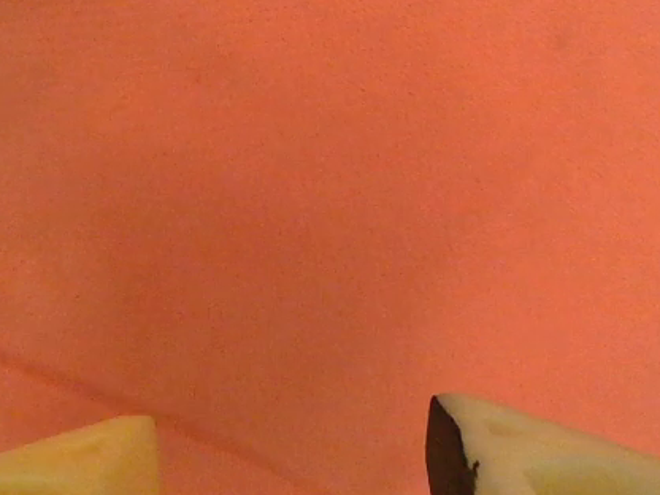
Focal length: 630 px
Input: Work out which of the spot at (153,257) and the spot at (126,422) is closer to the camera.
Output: spot at (126,422)
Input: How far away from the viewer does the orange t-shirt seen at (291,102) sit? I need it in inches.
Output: 4.4
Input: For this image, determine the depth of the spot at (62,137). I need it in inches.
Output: 4.3
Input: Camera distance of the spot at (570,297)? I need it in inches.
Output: 5.0
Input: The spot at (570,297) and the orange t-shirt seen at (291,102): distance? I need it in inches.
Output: 2.6
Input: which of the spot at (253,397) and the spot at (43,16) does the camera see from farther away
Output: spot at (253,397)
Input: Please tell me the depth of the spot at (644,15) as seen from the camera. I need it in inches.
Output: 4.6
